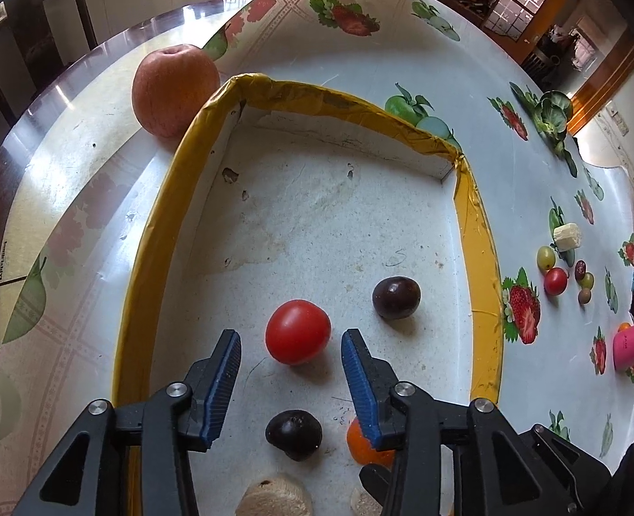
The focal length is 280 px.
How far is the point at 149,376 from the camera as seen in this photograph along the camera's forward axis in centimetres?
10.0

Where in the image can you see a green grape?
[545, 256]

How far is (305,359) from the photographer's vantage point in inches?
4.85

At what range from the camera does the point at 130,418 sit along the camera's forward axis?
61 mm

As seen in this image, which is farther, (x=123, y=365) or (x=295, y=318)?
(x=295, y=318)

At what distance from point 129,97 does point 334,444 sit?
1.212 feet

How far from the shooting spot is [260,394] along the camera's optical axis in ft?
0.421

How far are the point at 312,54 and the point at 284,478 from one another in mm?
338

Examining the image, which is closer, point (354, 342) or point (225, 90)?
point (354, 342)

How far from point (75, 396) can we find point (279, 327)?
0.130 m

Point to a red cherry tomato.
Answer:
[555, 280]

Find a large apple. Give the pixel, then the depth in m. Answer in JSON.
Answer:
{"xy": [175, 89], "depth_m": 0.138}

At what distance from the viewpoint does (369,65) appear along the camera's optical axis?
0.236m

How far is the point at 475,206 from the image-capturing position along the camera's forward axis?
0.577ft

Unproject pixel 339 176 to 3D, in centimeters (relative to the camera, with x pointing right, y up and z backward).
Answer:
(1.7, 5.7, -19.0)

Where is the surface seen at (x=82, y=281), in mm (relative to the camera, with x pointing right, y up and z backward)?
(-139, -13, -121)

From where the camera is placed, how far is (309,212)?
0.570 feet

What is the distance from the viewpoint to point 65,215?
0.113 m

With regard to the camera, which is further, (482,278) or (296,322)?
(482,278)

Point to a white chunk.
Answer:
[568,237]

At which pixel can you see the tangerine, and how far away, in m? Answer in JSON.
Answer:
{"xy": [359, 446], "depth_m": 0.110}

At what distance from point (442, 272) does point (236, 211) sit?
146 mm
